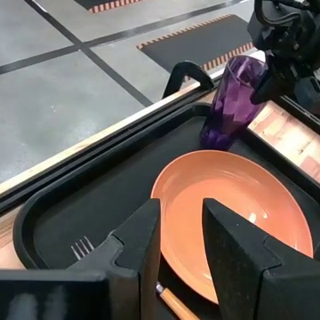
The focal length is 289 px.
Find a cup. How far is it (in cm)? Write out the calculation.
Position in the image: (236, 100)
Opposite edges: (213, 97), (257, 114)
Size in the image = sqrt((257 - 213)**2 + (114 - 97)**2) = 47 px
Actual size ~ 7.8 cm
Depth = focal length * actual size / size in the image = 289 * 7.8 / 47 = 48.0 cm
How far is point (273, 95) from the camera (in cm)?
40.7
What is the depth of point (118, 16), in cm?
260.9
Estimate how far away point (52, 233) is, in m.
0.378
